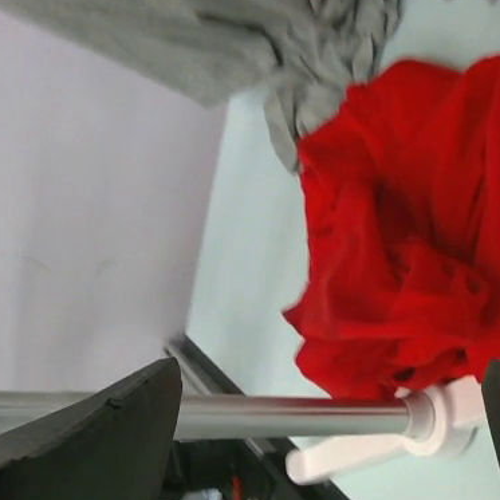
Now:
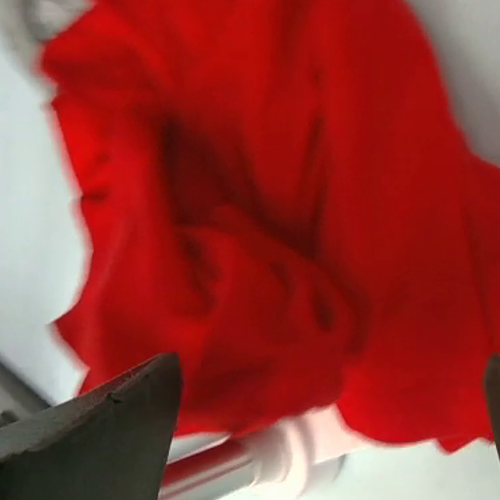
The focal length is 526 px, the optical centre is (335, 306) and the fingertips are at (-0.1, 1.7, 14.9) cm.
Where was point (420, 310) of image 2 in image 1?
out of view
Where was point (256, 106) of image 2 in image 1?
[441, 173]
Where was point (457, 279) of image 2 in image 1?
out of view
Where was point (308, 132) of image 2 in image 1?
[475, 188]
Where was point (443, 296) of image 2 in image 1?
out of view
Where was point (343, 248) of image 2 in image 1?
[490, 254]
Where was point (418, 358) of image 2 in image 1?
out of view
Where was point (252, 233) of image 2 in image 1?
[431, 248]
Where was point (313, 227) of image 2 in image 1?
[472, 246]
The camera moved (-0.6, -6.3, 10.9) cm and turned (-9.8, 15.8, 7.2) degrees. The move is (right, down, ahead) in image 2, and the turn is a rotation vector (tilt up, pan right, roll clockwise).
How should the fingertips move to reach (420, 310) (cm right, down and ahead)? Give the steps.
Same point in image 1: out of view, so can't triangulate
Depth by eye ≈ 17.1 cm
Right of the camera = (x - centre x) · depth / focal length = (420 - 335) · 17.1 / 526 = 2.8 cm
Down from the camera = (y - centre y) · depth / focal length = (310 - 306) · 17.1 / 526 = 0.1 cm
Offset = (right, down, depth) - fingertips = (2.8, 0.1, 17.1) - (-0.1, 1.7, 14.9) = (2.9, -1.6, 2.2) cm
Would closing now pinch that exact spot? no
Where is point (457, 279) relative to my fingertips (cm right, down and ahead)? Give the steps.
Same point in image 1: out of view, so can't triangulate
Depth by eye ≈ 16.7 cm
Right of the camera = (x - centre x) · depth / focal length = (457 - 335) · 16.7 / 526 = 3.9 cm
Down from the camera = (y - centre y) · depth / focal length = (279 - 306) · 16.7 / 526 = -0.9 cm
Offset = (right, down, depth) - fingertips = (3.9, -0.9, 16.7) - (-0.1, 1.7, 14.9) = (4.0, -2.6, 1.8) cm
Would closing now pinch that exact spot? no
